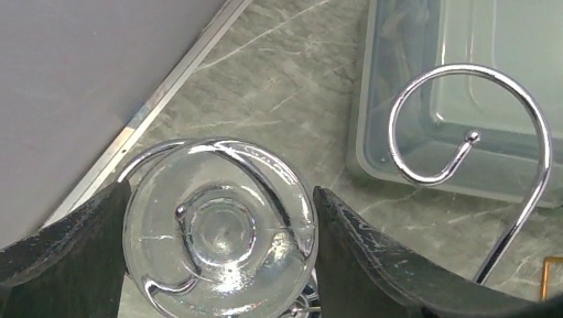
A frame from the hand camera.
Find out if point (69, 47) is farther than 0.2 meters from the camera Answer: yes
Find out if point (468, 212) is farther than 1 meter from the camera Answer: no
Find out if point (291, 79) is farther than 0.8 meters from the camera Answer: no
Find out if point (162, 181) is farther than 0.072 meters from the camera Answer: yes
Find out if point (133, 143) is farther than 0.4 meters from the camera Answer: yes
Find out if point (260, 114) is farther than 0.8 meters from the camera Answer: no
